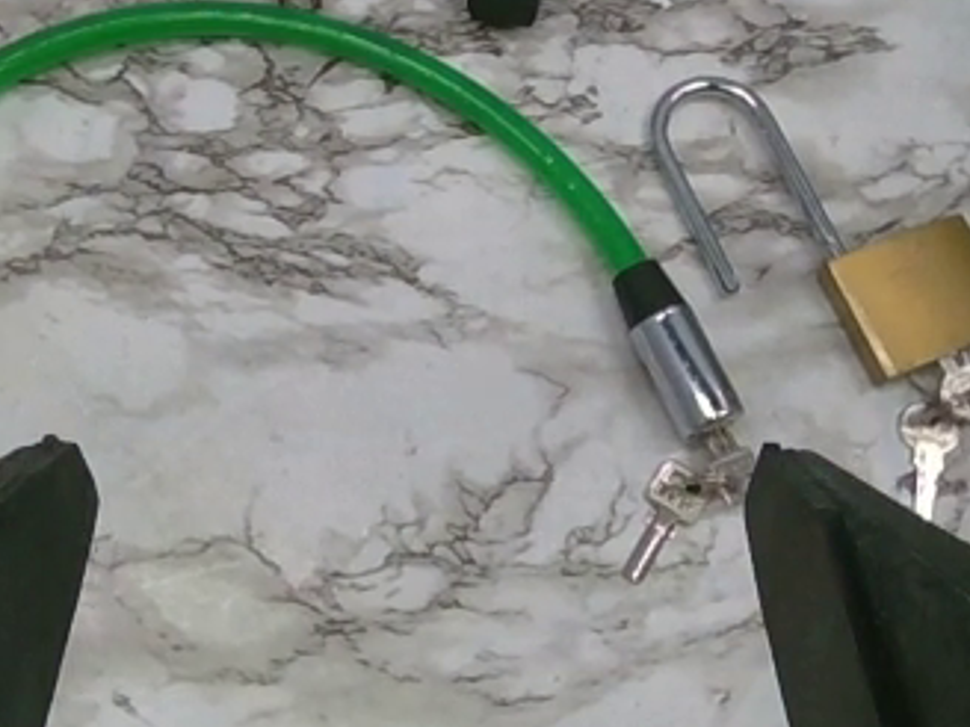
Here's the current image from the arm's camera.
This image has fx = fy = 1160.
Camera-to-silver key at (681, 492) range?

The silver key at (681, 492) has a depth from the camera of 36.9 cm.

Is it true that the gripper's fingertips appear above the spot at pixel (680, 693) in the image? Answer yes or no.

Yes.

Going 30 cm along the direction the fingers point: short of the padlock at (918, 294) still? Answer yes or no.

No.

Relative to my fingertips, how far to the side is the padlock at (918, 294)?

For the fingers to line up with the padlock at (918, 294), the hand should shift 15.7 cm right.

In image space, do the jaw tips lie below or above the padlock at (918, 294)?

The jaw tips appear below the padlock at (918, 294) in the image.

